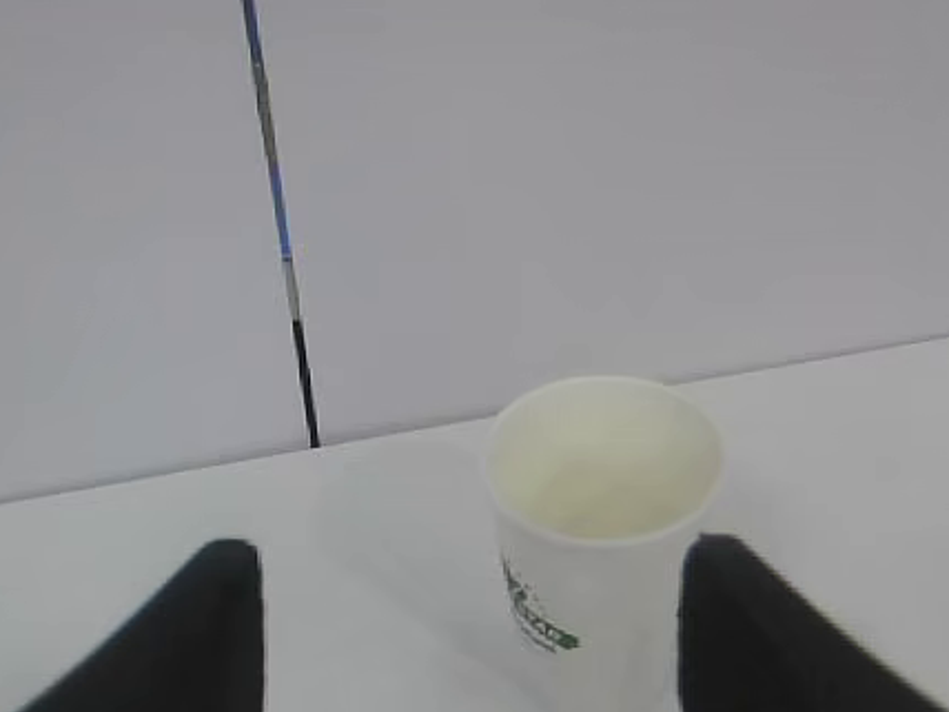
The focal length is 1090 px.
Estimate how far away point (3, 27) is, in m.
0.418
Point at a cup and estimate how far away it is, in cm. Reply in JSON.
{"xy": [608, 546], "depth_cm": 34.8}
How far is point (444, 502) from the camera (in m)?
0.531
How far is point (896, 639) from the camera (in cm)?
45.5
